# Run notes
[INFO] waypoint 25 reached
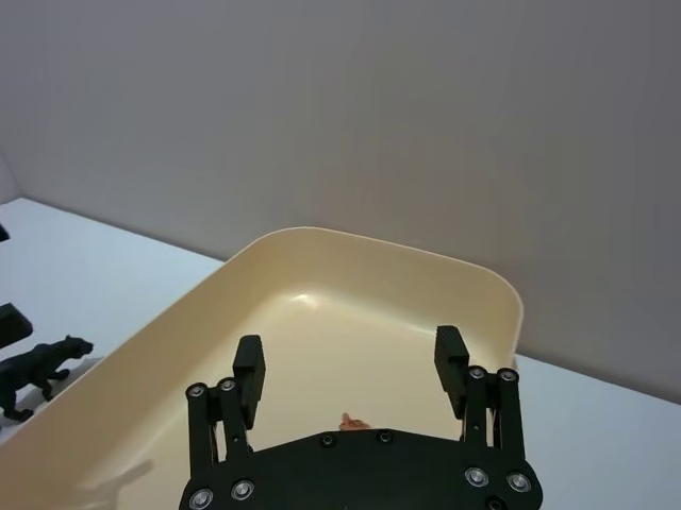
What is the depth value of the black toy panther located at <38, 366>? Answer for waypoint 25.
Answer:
about 355 millimetres
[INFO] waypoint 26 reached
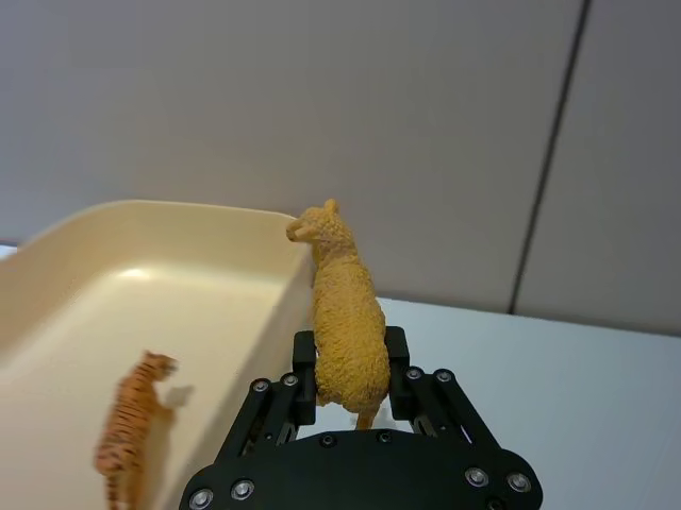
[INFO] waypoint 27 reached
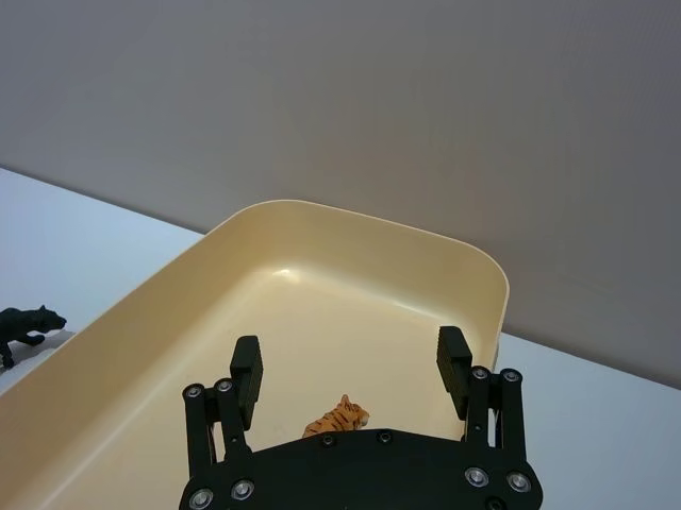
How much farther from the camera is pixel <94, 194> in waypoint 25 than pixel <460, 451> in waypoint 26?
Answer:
485 millimetres
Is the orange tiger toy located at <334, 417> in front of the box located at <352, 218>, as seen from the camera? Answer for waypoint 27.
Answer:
yes
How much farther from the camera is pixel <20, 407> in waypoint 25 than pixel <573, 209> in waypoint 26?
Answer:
64 millimetres
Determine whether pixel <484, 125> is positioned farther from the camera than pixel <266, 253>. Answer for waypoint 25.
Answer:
no
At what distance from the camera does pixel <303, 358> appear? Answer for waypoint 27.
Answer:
about 354 millimetres
